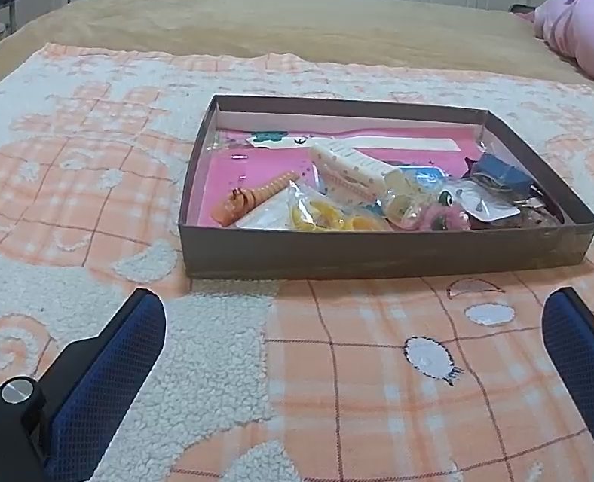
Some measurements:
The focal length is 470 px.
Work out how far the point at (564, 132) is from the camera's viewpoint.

52.1 centimetres

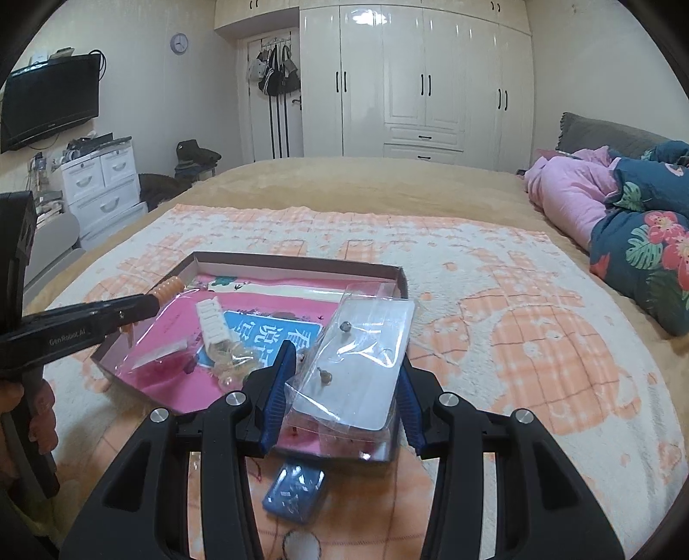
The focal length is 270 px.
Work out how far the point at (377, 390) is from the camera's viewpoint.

9.4 centimetres

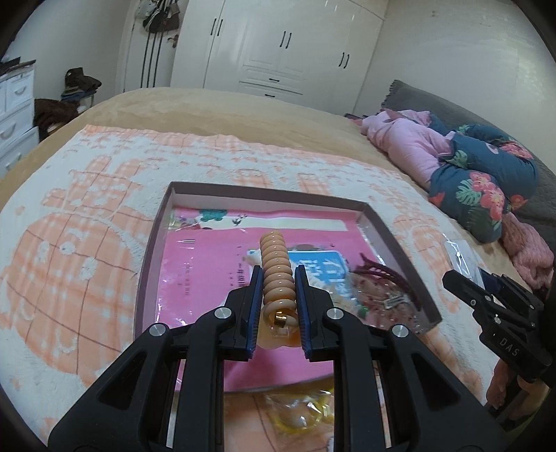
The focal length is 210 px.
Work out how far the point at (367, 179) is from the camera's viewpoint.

53.6 centimetres

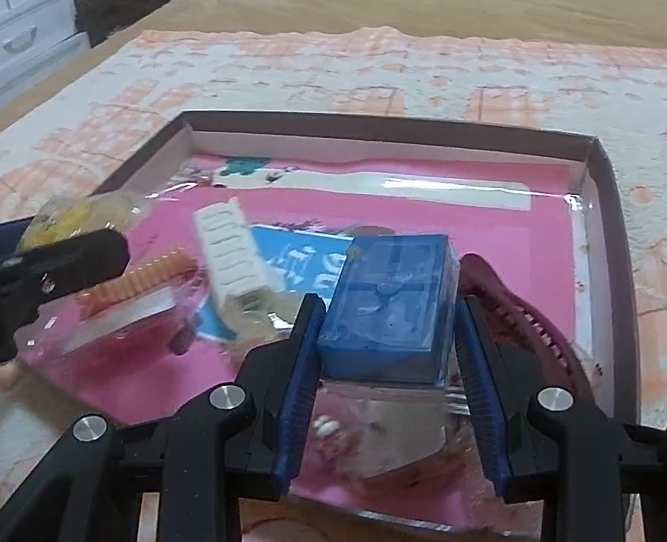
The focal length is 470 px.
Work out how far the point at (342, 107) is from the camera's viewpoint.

38.0 centimetres

